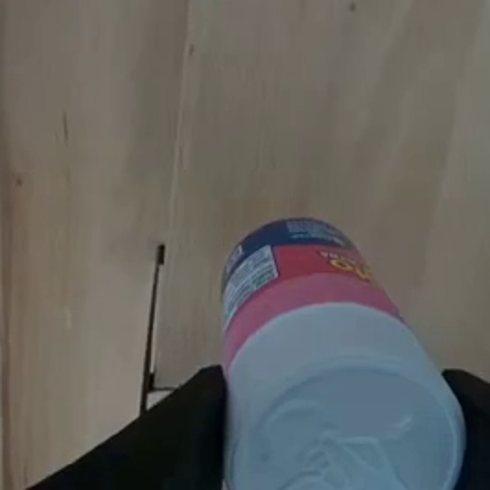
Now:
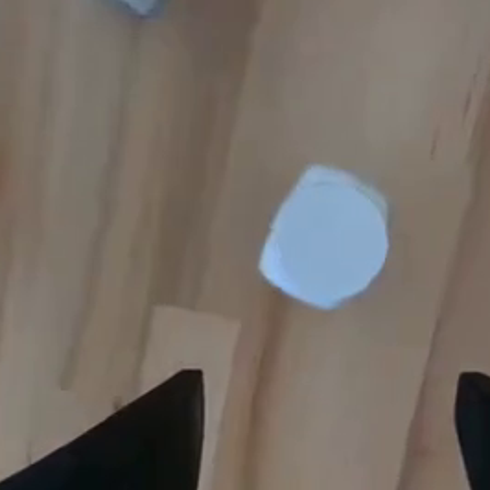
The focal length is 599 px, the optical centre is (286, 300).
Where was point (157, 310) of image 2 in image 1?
out of view
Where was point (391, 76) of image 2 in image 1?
out of view
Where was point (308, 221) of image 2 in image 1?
out of view
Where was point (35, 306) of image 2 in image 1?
out of view
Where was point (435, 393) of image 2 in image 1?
[15, 115]
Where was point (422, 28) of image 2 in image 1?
out of view
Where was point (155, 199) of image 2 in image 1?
out of view
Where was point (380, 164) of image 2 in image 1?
out of view
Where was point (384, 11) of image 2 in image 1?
out of view
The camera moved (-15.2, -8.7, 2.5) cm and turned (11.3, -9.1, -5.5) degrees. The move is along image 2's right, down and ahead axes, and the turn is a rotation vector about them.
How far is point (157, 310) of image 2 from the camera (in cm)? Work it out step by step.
Same point in image 1: out of view, so can't triangulate
Depth: about 28.8 cm
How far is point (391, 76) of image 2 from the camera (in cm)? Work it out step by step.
Same point in image 1: out of view, so can't triangulate
Depth: about 27.1 cm
